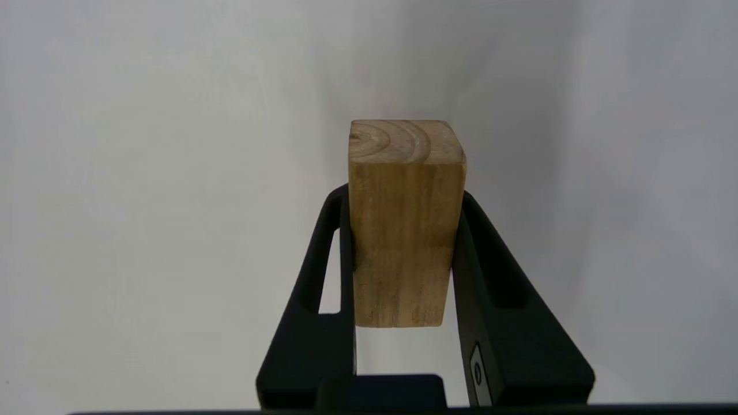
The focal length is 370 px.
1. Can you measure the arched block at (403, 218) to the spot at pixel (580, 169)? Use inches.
about 3.5 inches
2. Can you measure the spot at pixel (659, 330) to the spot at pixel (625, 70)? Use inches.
about 5.2 inches
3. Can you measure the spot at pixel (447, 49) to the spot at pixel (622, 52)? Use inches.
about 2.4 inches
